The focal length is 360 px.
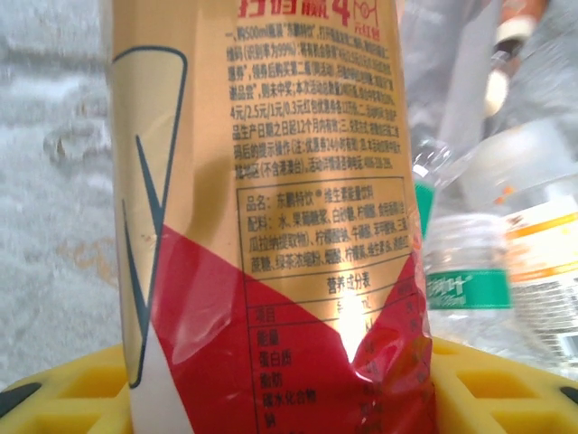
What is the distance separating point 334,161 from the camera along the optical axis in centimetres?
6.3

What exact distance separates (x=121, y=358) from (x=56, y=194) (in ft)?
0.49

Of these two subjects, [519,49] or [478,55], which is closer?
[478,55]

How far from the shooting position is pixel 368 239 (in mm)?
64

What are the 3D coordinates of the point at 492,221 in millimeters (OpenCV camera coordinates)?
(101, 2, 179)

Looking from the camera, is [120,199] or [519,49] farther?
[519,49]

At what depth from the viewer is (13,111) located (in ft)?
0.62

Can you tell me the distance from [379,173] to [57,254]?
0.17 metres

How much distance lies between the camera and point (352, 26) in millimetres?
67

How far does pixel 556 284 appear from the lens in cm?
17.5

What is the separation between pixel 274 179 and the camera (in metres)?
0.06

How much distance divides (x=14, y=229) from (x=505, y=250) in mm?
248

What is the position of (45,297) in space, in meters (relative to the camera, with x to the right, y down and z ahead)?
(-0.120, 0.039, 0.170)

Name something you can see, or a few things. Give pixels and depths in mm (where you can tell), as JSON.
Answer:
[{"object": "green band", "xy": [465, 289]}, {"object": "tan-and-red label", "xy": [271, 226], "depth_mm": 60}]

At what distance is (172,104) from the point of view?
0.06 m

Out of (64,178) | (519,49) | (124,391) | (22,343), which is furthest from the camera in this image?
(519,49)

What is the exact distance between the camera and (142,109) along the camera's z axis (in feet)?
0.20

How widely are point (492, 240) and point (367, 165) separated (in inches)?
5.57
